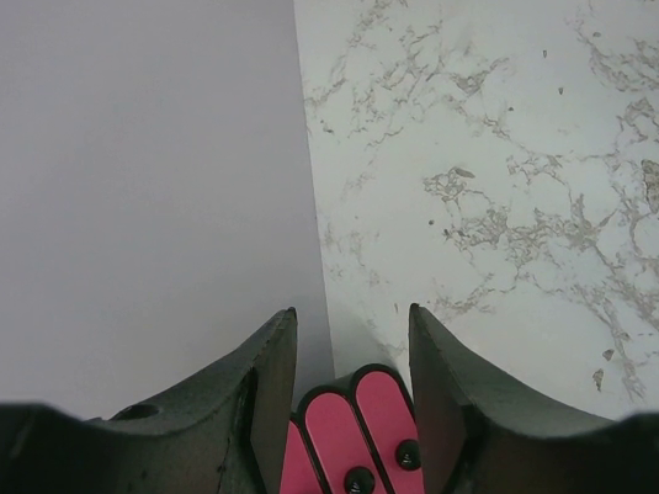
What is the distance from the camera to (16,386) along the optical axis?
506 millimetres

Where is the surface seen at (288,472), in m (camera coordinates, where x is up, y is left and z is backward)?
(-0.212, 0.038, -0.452)

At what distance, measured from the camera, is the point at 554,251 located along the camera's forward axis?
292mm

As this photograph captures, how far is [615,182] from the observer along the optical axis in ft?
0.803

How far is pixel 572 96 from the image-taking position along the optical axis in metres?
0.255

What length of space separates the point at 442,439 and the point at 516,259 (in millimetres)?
261

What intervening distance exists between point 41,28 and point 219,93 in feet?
0.524

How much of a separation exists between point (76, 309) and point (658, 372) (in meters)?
0.511

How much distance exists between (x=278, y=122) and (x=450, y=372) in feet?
1.634

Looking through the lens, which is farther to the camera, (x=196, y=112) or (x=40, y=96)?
(x=196, y=112)

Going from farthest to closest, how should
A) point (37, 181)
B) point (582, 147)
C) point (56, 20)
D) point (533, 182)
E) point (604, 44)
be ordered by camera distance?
point (37, 181) > point (56, 20) > point (533, 182) > point (582, 147) > point (604, 44)

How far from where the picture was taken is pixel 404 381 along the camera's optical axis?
522mm

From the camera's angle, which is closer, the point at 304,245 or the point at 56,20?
the point at 56,20

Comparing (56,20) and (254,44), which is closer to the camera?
(56,20)

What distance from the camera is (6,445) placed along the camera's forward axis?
0.033 meters

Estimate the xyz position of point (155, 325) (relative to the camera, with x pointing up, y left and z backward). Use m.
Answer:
(-0.090, 0.197, -0.558)

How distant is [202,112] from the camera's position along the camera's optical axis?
0.510 meters

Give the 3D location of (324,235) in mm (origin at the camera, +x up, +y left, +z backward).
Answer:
(14, 6, -607)

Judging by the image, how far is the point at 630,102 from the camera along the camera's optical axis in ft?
0.746

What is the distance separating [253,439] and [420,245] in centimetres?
35.4

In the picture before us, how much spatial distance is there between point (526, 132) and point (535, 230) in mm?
62

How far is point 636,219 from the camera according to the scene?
23.9 centimetres

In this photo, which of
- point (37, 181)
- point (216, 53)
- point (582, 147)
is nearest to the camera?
point (582, 147)
